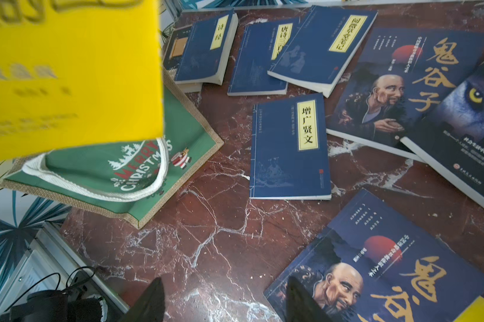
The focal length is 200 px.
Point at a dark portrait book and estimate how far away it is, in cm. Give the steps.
Position in the image: (413, 64)
Edges: (373, 147), (432, 29)
Span in the image = √((432 − 373)² + (147 − 29)²) = 132 px
Real span ≈ 21.3 cm
Distance from the camera = focal length × real span ÷ span in the image = 200 × 21.3 ÷ 132 = 32.3 cm
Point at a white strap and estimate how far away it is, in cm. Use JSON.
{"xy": [34, 167], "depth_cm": 23.6}
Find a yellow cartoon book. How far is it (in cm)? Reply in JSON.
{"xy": [54, 71], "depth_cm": 8.8}
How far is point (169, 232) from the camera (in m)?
0.40
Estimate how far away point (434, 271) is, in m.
0.24
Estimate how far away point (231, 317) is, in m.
0.31
